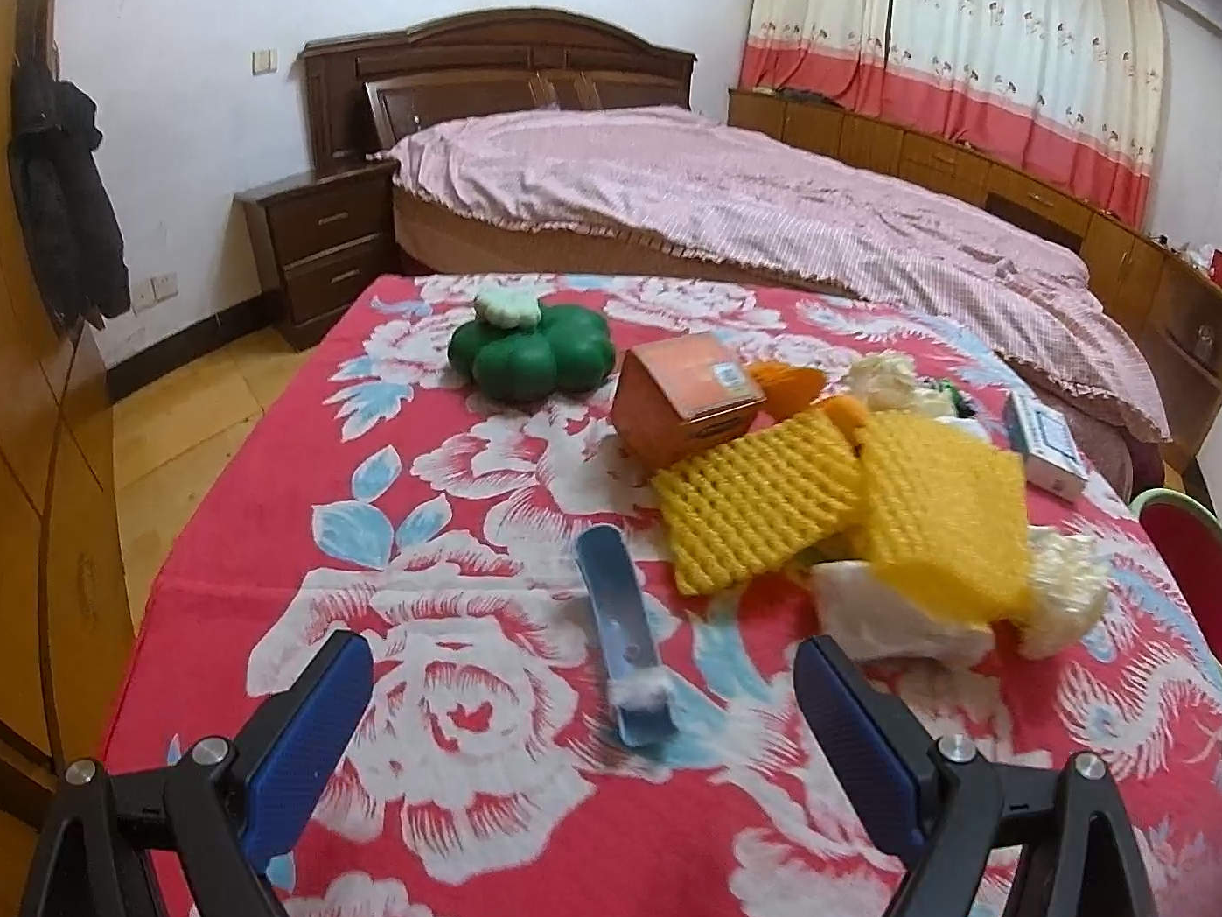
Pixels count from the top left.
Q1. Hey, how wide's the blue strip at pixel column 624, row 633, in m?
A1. Around 0.017 meters across.

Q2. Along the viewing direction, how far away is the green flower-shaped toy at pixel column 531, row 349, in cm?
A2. Its depth is about 27.3 centimeters.

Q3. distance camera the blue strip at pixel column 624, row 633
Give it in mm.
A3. It's about 168 millimeters away.

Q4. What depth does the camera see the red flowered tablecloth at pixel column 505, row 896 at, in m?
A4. 0.114 meters from the camera.

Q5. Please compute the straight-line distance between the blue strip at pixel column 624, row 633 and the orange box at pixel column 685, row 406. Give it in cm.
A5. My estimate is 8.7 centimeters.

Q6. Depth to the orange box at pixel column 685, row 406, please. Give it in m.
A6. About 0.198 meters.

